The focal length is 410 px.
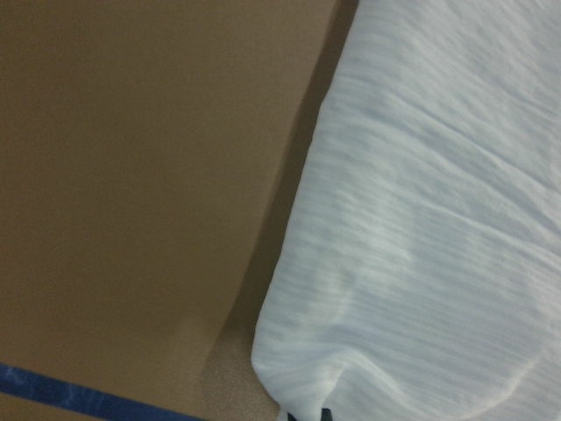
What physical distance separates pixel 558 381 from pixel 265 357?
152mm

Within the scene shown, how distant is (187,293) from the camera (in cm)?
14.8

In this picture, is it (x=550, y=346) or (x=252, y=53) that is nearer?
(x=252, y=53)

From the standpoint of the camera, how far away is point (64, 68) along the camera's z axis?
0.429ft

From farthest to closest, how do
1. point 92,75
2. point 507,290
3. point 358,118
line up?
point 507,290 → point 358,118 → point 92,75

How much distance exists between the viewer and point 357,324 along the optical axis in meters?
0.163

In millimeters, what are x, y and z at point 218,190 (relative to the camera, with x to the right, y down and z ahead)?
(-22, -8, 147)

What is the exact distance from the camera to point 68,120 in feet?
0.436

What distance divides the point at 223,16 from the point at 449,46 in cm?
8.8

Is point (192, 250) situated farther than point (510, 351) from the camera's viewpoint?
No

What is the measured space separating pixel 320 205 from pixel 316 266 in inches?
0.91

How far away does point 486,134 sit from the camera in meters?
0.170

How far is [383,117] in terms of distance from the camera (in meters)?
0.155

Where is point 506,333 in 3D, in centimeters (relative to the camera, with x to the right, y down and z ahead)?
(10.3, 5.5, 18.5)

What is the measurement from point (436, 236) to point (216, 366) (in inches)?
4.01

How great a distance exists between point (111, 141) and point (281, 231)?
2.66 inches

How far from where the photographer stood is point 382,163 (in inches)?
6.18

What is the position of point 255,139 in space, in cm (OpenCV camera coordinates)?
(-0.9, -2.7, 14.9)

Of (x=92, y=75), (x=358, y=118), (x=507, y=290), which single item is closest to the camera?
(x=92, y=75)

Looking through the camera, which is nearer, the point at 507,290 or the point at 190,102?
the point at 190,102

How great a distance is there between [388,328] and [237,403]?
0.067m

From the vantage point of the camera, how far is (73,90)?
132 millimetres

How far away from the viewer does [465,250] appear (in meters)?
0.173
